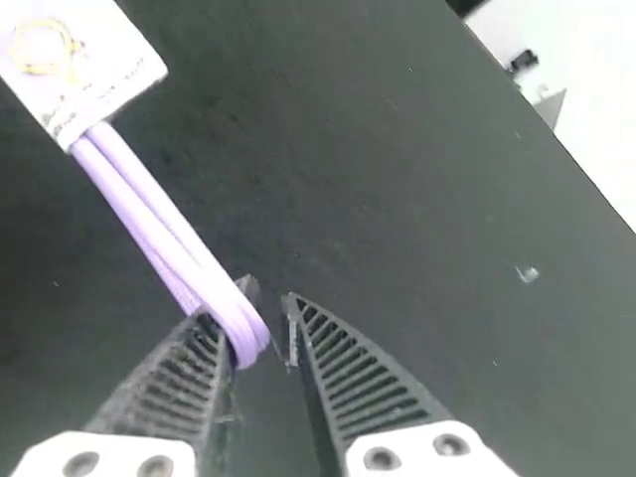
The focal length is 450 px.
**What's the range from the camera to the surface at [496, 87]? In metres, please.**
0.405 m from the camera.

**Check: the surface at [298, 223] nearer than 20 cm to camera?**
No

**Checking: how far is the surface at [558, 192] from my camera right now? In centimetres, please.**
The surface at [558, 192] sits about 41.3 cm away.

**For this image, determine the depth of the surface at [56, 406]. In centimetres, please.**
Looks like 18.7 cm.

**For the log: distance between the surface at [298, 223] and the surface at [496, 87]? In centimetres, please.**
About 25.4 cm.

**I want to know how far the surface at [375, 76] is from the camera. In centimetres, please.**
Roughly 33.3 cm.

